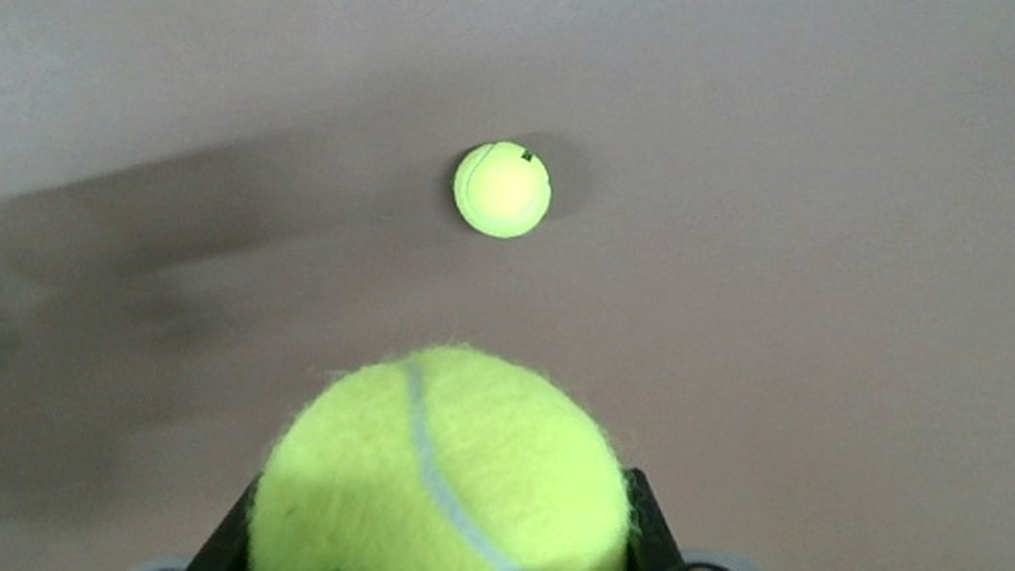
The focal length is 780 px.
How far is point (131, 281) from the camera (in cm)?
59.5
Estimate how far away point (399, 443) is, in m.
0.116
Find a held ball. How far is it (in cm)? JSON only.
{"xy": [439, 527], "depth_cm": 10.8}
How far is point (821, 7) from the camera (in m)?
0.555
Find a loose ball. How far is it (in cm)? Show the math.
Position in the image: (505, 187)
Edges: (453, 189), (551, 189)
Size in pixels = 551 - 453 = 98 px
Actual size ~ 6.8 cm
Distance from the camera = focal length * actual size / size in pixels = 780 * 6.8 / 98 = 54.1 cm
